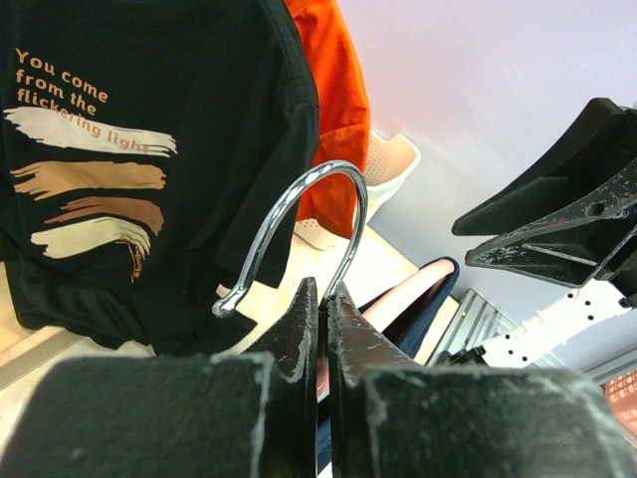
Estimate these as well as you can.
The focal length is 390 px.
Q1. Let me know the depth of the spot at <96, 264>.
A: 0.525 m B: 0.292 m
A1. A

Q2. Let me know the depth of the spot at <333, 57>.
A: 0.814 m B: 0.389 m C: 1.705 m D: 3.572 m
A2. B

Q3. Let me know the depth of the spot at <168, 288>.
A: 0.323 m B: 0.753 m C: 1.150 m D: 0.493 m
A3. D

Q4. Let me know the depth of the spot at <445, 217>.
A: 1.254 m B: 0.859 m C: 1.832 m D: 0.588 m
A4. B

